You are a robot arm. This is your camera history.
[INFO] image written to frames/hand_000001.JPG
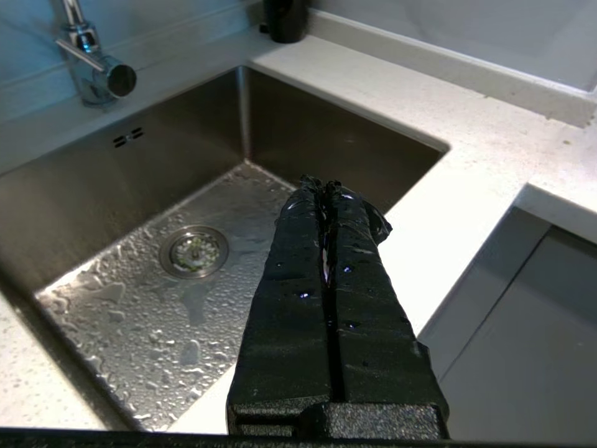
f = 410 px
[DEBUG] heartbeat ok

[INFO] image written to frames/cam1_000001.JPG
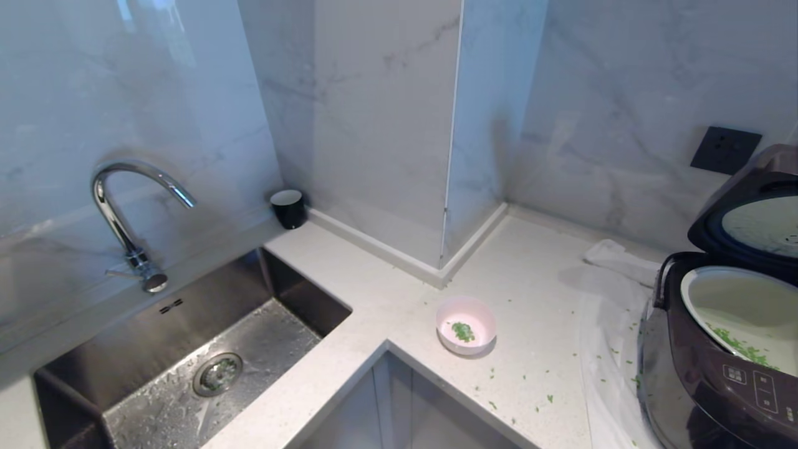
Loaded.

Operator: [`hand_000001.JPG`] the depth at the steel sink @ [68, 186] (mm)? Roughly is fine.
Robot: 561
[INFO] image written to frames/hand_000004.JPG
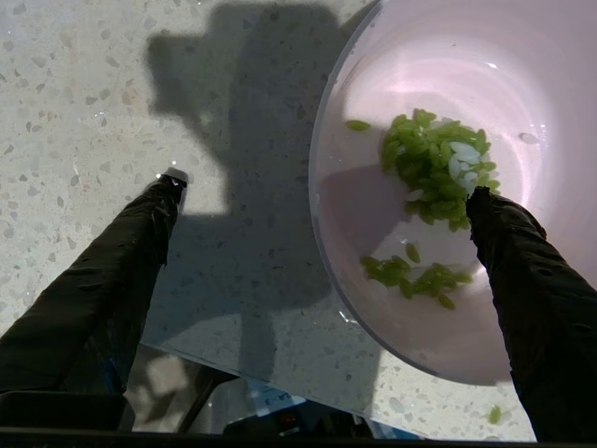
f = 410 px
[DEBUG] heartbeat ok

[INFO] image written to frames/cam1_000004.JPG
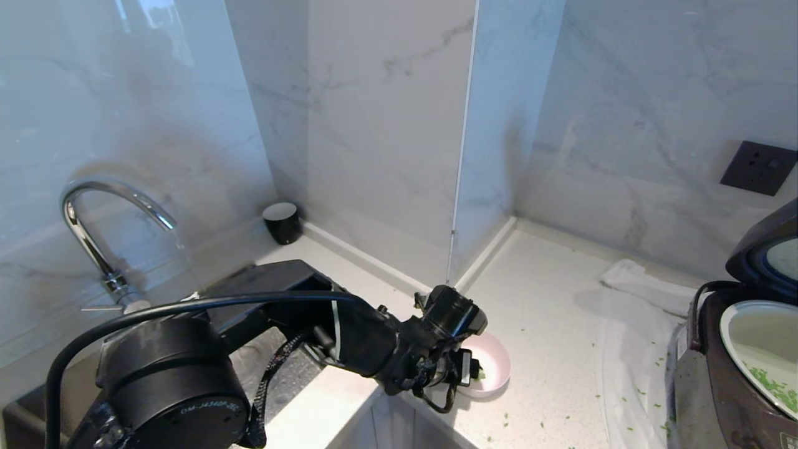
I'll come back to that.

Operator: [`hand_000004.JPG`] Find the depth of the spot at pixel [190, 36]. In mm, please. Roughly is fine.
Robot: 142
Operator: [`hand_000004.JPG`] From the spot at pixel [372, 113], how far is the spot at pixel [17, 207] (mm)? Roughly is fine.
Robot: 132
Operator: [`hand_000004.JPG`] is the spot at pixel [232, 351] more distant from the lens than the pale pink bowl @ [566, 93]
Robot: yes
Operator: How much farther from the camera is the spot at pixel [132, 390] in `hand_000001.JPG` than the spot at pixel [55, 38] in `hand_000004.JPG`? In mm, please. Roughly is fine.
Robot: 380
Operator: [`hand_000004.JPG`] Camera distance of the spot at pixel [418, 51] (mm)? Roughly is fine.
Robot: 150
